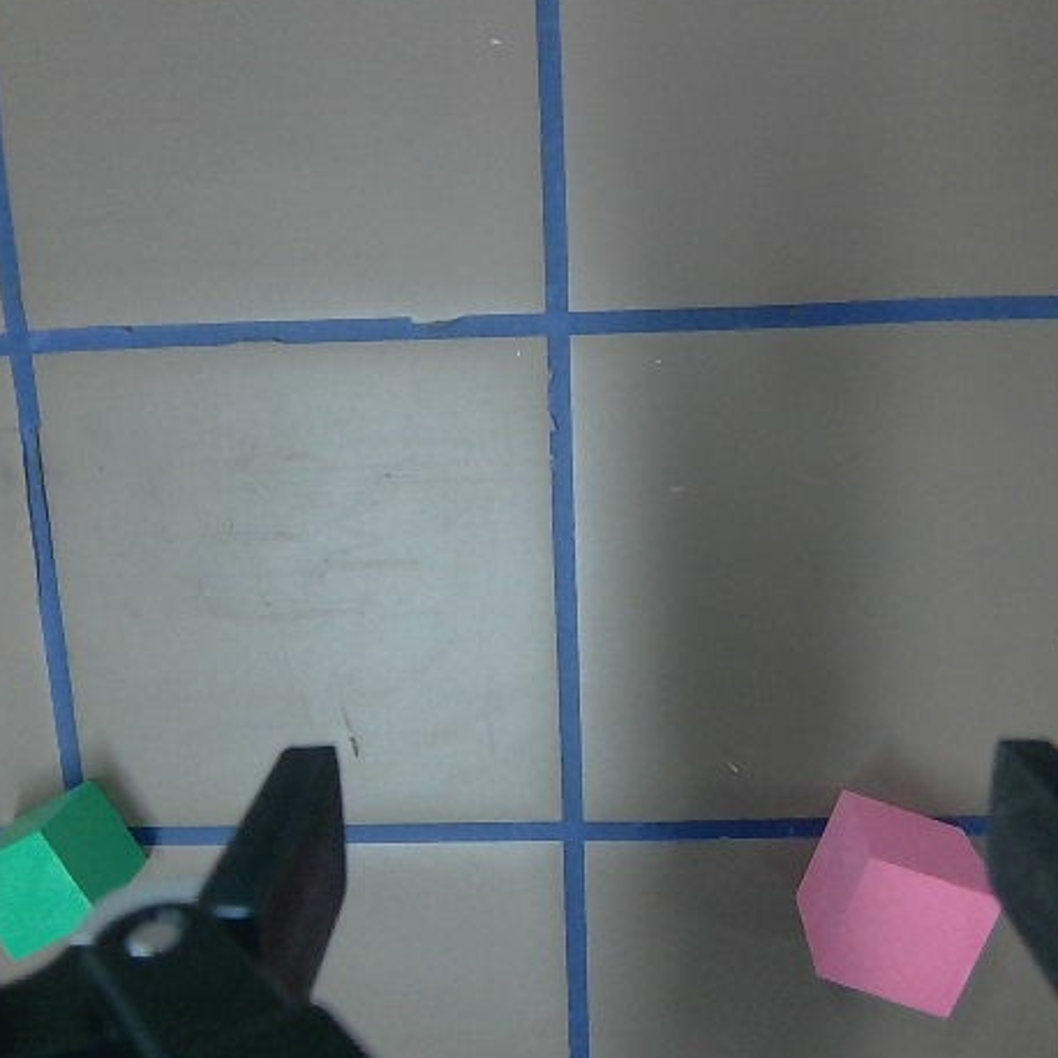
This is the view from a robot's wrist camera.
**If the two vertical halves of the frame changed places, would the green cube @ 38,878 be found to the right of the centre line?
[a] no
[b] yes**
b

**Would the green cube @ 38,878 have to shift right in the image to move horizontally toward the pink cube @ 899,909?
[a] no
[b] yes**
b

